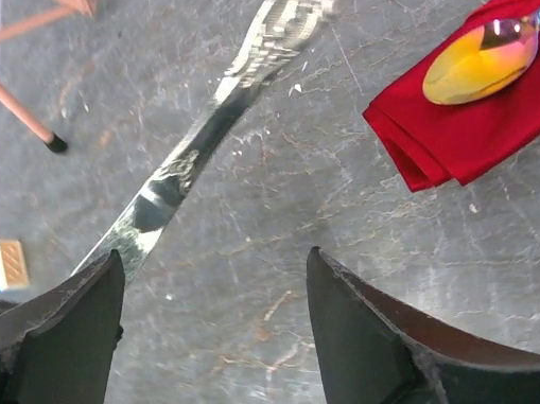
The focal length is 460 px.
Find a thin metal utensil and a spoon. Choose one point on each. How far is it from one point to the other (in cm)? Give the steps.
Thin metal utensil: pixel (167, 190), depth ≈ 15.8 cm
Spoon: pixel (485, 59), depth ≈ 25.8 cm
Difference in the image plane ≈ 18.6 cm
Depth difference = 25.8 - 15.8 = 10.0 cm
Straight-line distance = √(difference in the image plane² + depth difference²) = √(18.6² + 10.0²) = 21.1 cm
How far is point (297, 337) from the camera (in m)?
0.346
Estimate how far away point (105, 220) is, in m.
0.504
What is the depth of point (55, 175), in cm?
57.3
